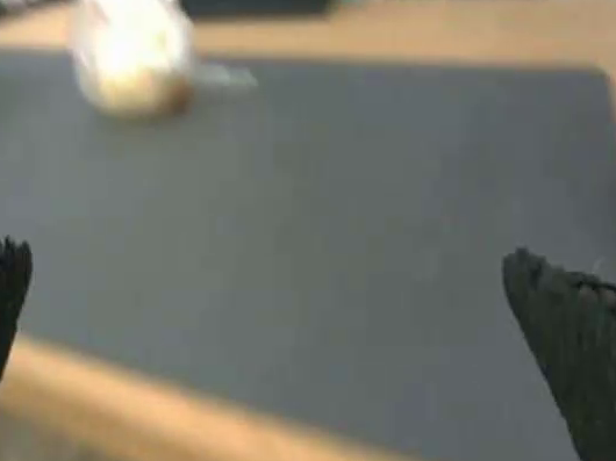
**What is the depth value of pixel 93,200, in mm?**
That's 381 millimetres.

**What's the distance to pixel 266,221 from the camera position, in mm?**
352 millimetres from the camera.

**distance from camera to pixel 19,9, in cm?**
Estimated at 89.6 centimetres.

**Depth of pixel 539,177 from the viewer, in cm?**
It's 37.9 centimetres away.

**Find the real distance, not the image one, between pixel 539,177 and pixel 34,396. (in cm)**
The distance is about 31.5 centimetres.

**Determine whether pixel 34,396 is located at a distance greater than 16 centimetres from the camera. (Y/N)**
Y

